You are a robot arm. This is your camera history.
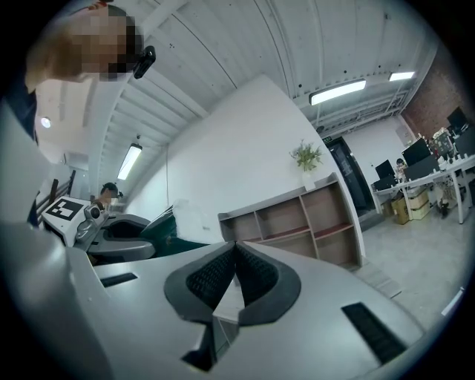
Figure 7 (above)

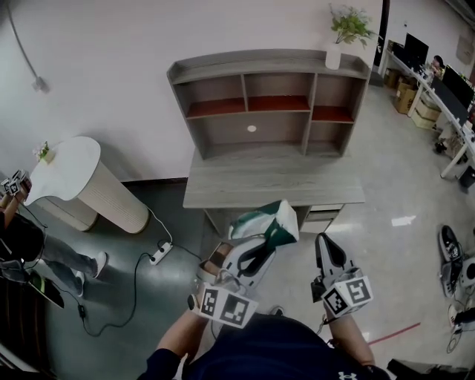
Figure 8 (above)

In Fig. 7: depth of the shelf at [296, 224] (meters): 0.7
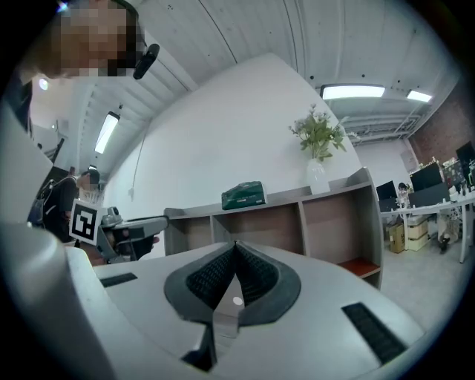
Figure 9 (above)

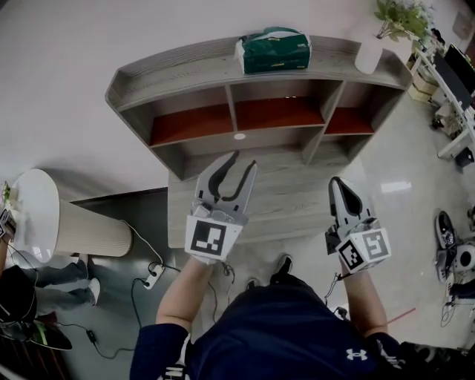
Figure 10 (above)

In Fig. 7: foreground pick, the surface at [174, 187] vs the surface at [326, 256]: surface at [326, 256]
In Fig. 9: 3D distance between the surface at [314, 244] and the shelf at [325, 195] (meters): 0.2
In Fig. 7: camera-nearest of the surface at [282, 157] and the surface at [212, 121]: surface at [282, 157]
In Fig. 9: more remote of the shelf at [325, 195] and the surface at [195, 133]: surface at [195, 133]
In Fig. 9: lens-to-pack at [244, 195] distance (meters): 0.4
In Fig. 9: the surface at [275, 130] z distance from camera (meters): 0.5
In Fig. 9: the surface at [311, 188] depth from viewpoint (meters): 0.4
